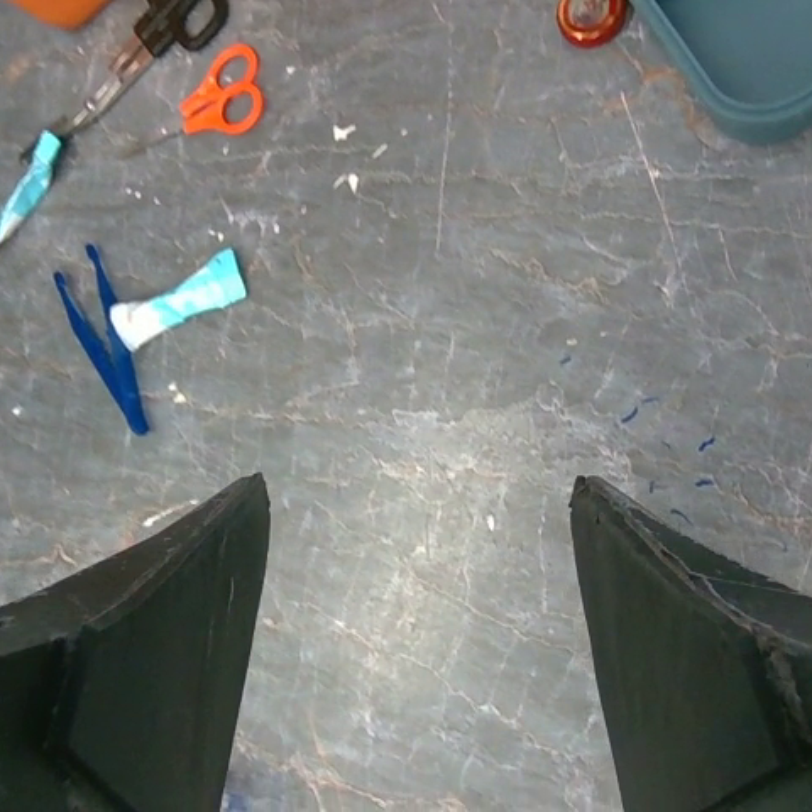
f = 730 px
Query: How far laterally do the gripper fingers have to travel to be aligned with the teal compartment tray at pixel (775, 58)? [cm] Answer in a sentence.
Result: I'd say 12.4 centimeters to the right.
